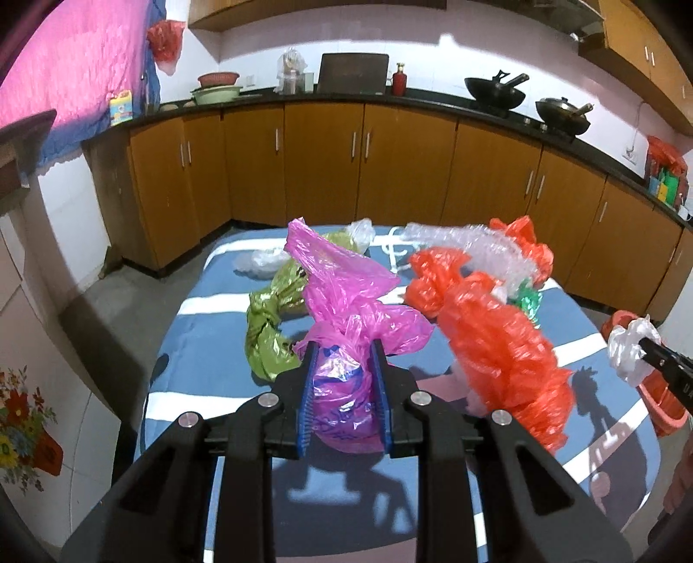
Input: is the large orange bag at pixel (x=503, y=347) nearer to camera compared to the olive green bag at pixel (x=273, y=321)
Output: Yes
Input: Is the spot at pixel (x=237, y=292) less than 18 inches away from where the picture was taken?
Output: Yes
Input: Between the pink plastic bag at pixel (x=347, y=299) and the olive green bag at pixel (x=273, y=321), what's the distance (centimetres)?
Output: ~11.9 centimetres
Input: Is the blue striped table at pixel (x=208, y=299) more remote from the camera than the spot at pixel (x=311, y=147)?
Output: No
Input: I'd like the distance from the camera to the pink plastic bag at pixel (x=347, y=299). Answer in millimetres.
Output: ~146 millimetres
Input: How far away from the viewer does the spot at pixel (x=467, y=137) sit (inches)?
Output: ~34.0 inches
